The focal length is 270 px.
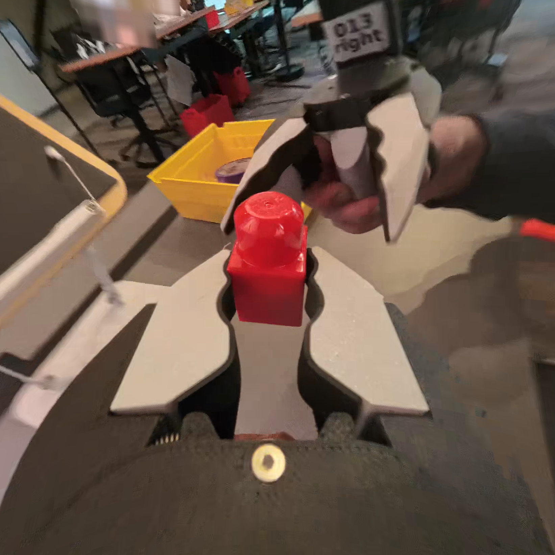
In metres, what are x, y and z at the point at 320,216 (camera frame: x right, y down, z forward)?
(0.073, -0.106, 0.469)

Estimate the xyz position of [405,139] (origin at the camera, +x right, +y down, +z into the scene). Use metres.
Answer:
(0.064, -0.069, 0.137)

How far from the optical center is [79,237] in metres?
0.29

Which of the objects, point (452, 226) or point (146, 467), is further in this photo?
point (452, 226)

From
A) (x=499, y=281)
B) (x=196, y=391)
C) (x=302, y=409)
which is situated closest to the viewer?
(x=196, y=391)

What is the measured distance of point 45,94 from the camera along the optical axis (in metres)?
4.41

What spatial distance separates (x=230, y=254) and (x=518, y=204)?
1.022 ft

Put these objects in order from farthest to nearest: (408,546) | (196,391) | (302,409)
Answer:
1. (302,409)
2. (196,391)
3. (408,546)

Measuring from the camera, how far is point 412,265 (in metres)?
0.36

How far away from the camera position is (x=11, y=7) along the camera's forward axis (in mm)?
4429

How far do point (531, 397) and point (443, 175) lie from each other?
8.34 inches

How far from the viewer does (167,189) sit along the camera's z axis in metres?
0.50

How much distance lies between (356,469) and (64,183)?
389 millimetres

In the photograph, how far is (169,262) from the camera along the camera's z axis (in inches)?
18.97

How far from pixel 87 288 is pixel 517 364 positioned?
619mm

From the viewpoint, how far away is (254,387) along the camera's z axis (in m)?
0.31

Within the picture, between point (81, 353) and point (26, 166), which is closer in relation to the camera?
point (26, 166)

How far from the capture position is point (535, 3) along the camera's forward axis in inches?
113.10

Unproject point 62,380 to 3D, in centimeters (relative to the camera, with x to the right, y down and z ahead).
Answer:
(-29.1, 13.8, 36.2)

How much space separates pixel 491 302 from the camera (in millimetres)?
311

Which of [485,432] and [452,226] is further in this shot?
[452,226]

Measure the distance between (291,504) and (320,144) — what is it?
22.1 centimetres

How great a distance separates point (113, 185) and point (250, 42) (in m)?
4.19
